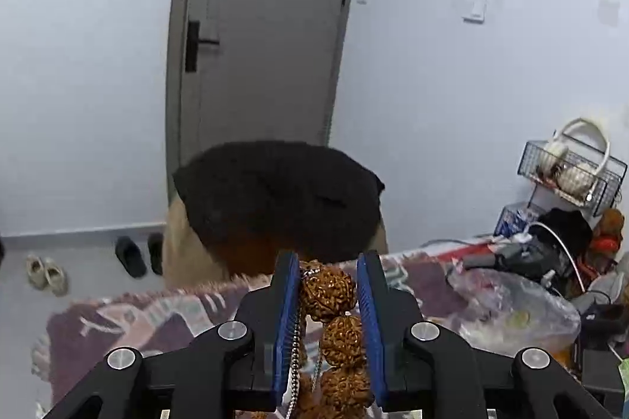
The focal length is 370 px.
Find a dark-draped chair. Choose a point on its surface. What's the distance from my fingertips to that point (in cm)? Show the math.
Where the fingertips would meet: pixel (325, 261), depth ≈ 13.1 cm
Dark-draped chair: pixel (278, 195), depth ≈ 80.7 cm
Ahead = object depth − fingertip depth = 80.7 − 13.1 = 67.6 cm
Right of the fingertips ≈ -10.4 cm
Down from the fingertips ≈ 3.2 cm
Straight-line distance = √(ahead² + right² + down²) = √(67.6² + (-10.4)² + 3.2²) = 68.5 cm
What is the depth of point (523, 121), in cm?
98.1
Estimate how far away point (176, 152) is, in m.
1.660
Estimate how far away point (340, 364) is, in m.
0.112
